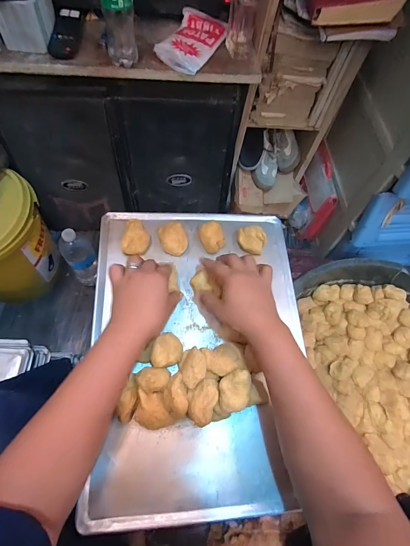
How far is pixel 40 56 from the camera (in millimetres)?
557

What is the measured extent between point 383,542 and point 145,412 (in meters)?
0.268

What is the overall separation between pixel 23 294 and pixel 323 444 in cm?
85.3

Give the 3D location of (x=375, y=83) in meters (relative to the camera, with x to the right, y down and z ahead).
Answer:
(0.396, -0.441, 0.709)

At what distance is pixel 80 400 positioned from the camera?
321 mm

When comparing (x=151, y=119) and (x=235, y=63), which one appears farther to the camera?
(x=151, y=119)

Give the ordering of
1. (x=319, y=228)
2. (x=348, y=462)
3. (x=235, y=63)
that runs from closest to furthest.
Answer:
(x=348, y=462) < (x=235, y=63) < (x=319, y=228)

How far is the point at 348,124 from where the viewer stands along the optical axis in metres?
0.822

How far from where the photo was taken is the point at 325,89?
0.700 metres

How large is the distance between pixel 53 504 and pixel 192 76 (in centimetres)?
67.4

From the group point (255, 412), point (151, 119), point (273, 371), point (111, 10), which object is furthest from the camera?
point (151, 119)

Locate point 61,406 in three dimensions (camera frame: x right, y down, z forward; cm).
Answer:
(-15.3, 14.2, 31.9)

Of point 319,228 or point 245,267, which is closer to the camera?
point 245,267

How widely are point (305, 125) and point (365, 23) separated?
265 millimetres

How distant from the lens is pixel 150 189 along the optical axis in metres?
0.850

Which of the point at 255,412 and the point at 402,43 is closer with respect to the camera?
the point at 255,412

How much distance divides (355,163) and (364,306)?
0.386m

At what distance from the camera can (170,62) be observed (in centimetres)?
56.7

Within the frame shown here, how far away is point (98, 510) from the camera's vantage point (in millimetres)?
364

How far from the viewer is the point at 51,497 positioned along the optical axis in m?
0.284

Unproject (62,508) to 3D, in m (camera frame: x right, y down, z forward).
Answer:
(-0.141, 0.233, 0.297)

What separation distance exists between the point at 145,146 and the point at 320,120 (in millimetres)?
448

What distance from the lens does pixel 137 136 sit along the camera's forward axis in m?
0.725
